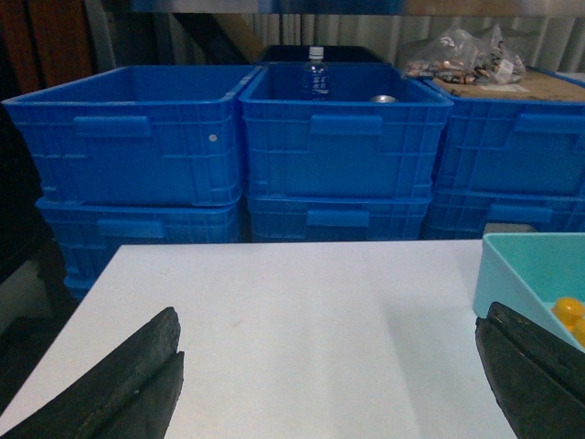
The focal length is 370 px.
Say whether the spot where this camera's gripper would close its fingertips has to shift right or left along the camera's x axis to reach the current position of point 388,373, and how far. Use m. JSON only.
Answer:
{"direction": "right", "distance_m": 0.081}

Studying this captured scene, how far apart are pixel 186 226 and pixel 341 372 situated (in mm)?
335

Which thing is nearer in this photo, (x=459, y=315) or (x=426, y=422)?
(x=426, y=422)

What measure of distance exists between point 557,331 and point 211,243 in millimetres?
468

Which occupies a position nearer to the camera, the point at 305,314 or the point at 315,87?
the point at 305,314

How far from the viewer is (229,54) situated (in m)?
1.303

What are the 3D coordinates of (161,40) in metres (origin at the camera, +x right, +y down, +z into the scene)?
(-0.425, -0.573, 1.116)

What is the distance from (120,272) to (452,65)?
2.390ft

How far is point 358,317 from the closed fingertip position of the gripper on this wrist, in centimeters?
36.7

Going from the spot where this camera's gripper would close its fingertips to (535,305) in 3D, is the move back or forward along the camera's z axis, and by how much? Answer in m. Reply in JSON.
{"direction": "forward", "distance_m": 0.228}

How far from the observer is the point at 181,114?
498 mm

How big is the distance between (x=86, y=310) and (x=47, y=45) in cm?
64.4

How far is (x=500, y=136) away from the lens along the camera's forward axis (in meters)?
0.596

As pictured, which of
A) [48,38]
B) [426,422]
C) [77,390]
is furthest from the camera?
[48,38]

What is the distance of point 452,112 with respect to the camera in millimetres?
586

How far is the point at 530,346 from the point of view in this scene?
0.083 metres

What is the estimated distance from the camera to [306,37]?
191.2cm

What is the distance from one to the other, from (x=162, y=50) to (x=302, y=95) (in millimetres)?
537

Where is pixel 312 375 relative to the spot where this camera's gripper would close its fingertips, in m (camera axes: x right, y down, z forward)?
(0.002, 0.127, 0.277)

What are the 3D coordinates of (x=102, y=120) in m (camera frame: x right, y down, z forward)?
(-0.269, -0.148, 0.499)

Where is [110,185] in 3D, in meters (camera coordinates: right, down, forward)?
(-0.290, -0.067, 0.560)

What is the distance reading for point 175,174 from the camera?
1.799 feet

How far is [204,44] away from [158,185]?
935 millimetres

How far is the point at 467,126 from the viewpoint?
0.593 metres

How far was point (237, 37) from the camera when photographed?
131.5 cm

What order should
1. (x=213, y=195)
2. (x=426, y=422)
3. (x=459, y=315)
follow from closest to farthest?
(x=426, y=422)
(x=459, y=315)
(x=213, y=195)

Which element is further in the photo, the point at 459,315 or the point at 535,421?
the point at 459,315
